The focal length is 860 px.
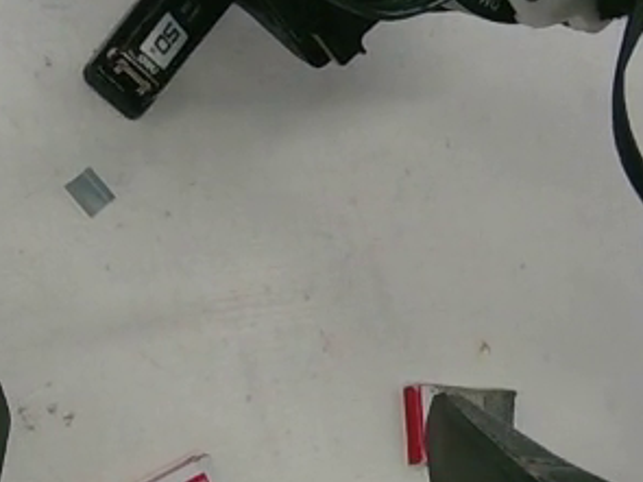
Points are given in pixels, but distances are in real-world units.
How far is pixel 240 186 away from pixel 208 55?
0.219ft

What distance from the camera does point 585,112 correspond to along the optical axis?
1.876 feet

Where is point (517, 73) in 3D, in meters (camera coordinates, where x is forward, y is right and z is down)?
(0.545, 0.118, -0.101)

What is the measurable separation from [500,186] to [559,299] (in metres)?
0.07

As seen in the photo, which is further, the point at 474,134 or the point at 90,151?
the point at 474,134

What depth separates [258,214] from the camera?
0.41 m

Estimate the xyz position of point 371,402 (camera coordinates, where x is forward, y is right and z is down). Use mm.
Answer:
(409, 23, 77)

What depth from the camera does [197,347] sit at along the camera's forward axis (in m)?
0.37

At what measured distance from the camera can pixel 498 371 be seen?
0.46m

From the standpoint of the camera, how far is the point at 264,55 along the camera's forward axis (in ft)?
1.43

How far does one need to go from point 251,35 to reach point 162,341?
16.7cm

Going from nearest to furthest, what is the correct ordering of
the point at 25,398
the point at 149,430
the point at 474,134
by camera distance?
the point at 25,398 < the point at 149,430 < the point at 474,134

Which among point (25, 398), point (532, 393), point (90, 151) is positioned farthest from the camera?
point (532, 393)

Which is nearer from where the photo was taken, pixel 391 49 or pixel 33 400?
pixel 33 400

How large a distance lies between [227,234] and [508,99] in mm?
224

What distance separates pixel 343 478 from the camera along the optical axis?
0.39 metres

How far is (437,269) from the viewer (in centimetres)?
45.8

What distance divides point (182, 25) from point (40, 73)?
0.211 ft

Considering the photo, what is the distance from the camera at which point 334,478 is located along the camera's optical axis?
38.4 centimetres

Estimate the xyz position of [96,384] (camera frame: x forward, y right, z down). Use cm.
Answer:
(33.5, -9.0, 5.8)

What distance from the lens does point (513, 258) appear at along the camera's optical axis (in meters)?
0.49

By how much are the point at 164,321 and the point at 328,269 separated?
0.303 ft

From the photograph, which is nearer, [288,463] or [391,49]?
[288,463]
